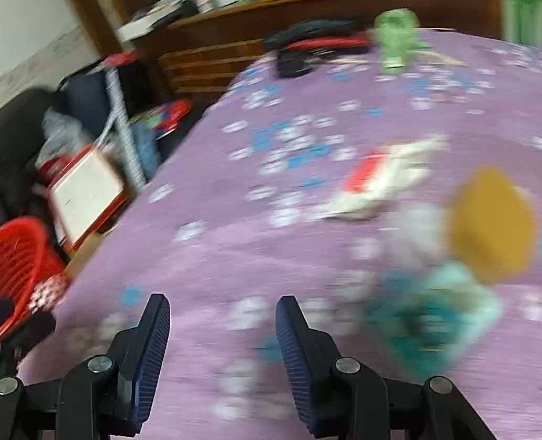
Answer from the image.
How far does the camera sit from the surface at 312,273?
23.8 cm.
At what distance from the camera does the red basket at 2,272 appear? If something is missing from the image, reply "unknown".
35.0 cm.
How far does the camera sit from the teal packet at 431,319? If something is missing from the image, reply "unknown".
17.2 cm.
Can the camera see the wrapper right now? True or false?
True.
